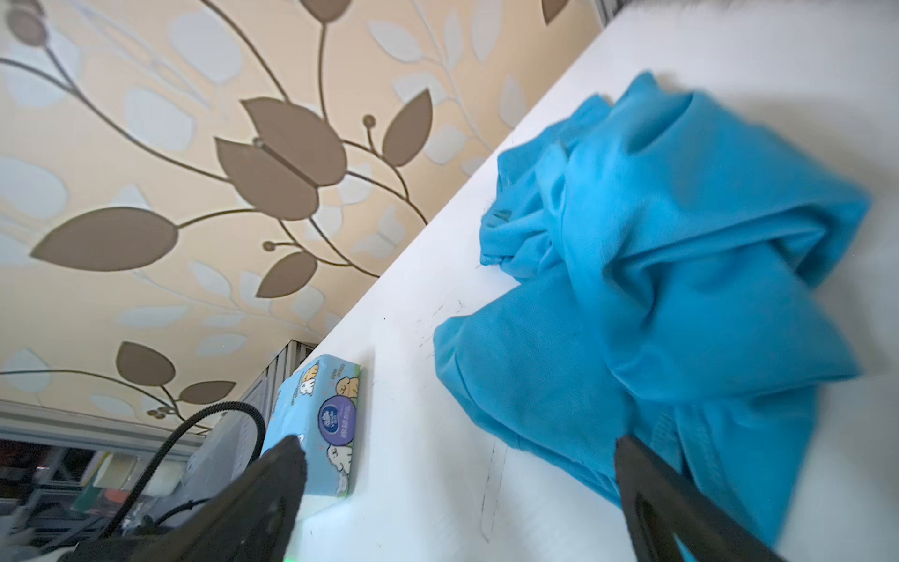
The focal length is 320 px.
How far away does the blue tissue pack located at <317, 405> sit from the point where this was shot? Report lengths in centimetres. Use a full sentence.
The range from the camera to the blue tissue pack located at <317, 405> is 34.2 cm.
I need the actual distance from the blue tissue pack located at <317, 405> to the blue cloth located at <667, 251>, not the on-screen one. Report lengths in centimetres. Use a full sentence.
Measured in 3D, the distance from the blue tissue pack located at <317, 405> to the blue cloth located at <667, 251> is 34.8 cm.
